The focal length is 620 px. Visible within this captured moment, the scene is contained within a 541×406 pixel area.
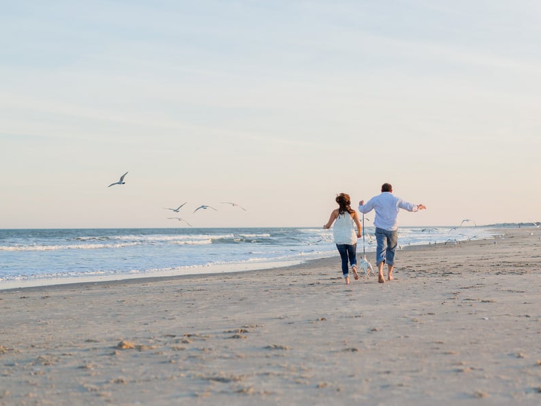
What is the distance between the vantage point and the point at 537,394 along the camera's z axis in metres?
4.01

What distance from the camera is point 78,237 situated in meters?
61.9

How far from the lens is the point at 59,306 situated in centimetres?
966

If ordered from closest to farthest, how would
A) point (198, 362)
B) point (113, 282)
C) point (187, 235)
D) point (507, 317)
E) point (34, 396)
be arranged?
point (34, 396), point (198, 362), point (507, 317), point (113, 282), point (187, 235)

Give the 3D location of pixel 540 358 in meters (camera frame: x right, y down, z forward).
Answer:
(2.14, 1.23, 4.94)

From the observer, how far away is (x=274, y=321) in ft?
23.0

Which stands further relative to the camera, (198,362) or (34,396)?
(198,362)

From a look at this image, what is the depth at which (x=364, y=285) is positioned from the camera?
10670 mm

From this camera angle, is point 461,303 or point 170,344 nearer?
point 170,344

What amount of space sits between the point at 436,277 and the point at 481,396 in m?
8.29

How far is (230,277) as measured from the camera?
1522 centimetres

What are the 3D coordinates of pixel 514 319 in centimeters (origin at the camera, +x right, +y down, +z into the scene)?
(262, 126, 671)

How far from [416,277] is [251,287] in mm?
3361

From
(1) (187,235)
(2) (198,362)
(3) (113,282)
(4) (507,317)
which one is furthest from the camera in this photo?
(1) (187,235)

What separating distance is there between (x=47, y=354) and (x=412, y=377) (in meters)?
3.25

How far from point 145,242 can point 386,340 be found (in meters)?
42.2

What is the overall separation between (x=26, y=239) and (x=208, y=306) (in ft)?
176

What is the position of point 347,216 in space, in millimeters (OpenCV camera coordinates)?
(1377, 235, 11058)

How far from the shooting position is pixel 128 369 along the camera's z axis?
16.1ft

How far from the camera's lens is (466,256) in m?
21.0

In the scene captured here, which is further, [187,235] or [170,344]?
[187,235]

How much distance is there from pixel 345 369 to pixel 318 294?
502cm

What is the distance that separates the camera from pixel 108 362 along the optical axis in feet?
17.0
